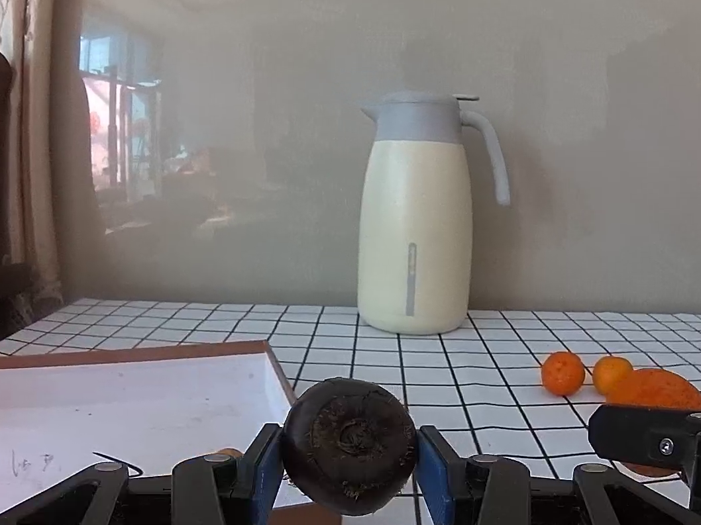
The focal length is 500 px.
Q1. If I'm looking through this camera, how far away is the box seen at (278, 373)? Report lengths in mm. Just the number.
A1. 340

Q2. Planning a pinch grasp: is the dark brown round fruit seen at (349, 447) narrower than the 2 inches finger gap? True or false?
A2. True

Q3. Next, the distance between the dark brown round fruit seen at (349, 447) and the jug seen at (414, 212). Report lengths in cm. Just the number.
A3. 41.1

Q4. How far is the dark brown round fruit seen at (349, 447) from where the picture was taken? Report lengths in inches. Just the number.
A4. 5.3

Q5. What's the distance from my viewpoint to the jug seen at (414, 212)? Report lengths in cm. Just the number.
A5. 51.2

